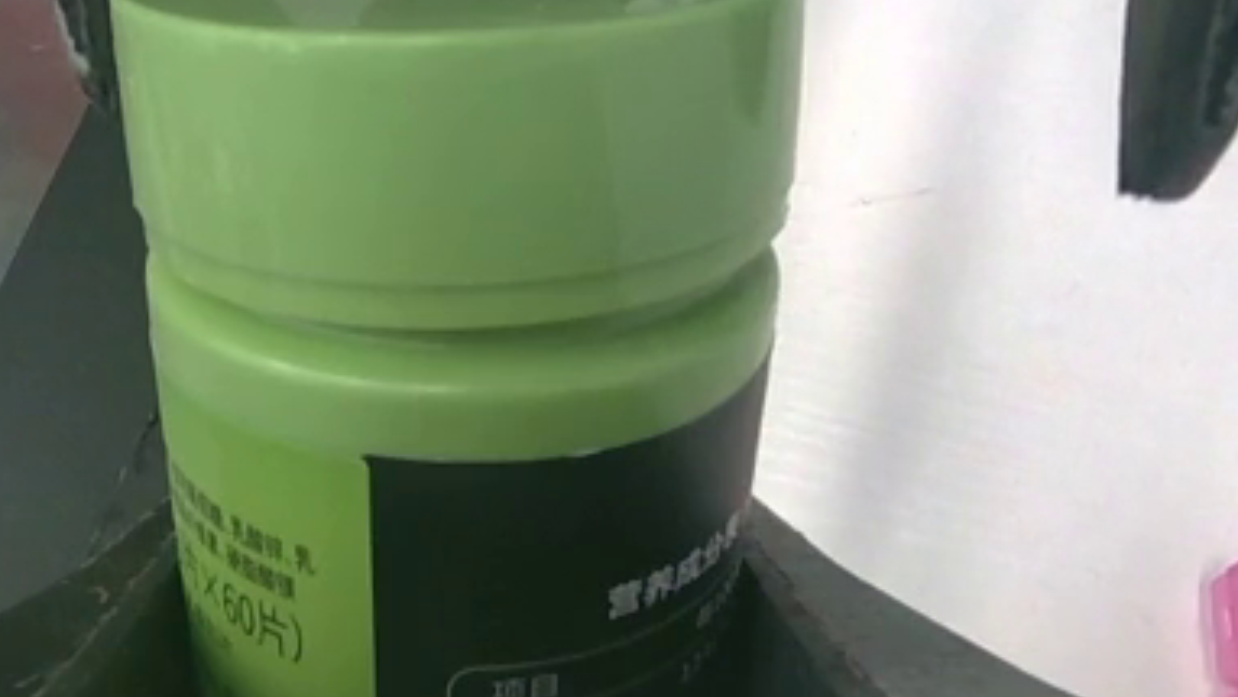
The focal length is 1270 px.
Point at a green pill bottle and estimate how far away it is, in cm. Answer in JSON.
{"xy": [465, 160], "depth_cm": 7.5}
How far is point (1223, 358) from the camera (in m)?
0.332
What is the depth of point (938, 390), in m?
0.341
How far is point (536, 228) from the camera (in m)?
0.077
